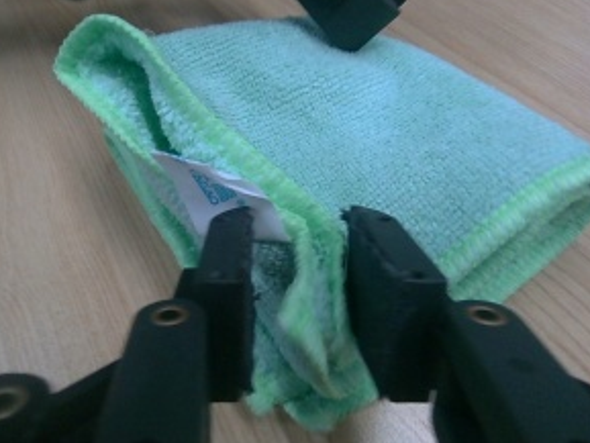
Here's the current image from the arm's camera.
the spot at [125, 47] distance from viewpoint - 11.7 centimetres
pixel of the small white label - [213, 192]
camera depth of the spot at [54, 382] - 11.4 centimetres
